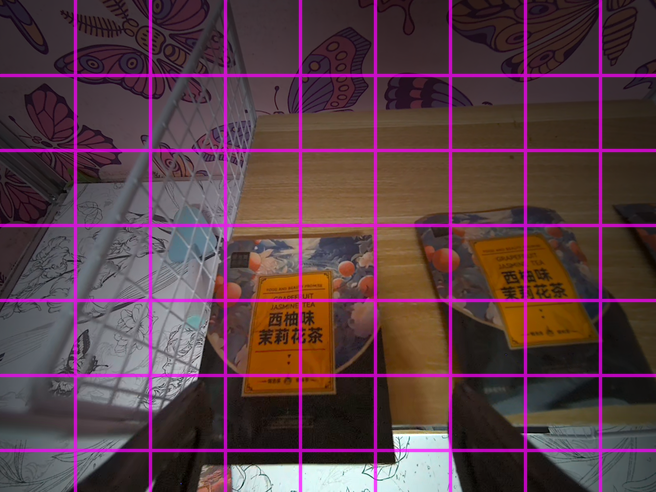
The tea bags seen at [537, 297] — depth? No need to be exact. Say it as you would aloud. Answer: one hundred twenty-seven millimetres
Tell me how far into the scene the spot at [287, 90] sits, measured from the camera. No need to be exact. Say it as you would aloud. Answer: four hundred thirty-two millimetres
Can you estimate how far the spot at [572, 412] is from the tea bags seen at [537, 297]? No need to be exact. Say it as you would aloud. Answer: forty-three millimetres
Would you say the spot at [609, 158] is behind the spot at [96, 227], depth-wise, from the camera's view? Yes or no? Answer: no
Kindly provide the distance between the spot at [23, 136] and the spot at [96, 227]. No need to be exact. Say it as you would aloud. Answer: two hundred ten millimetres
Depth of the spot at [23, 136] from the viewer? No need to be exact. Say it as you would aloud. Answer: four hundred eighty-two millimetres
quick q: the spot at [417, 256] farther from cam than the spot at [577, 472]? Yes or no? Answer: no
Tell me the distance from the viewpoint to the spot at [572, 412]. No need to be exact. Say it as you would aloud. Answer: one hundred eight millimetres
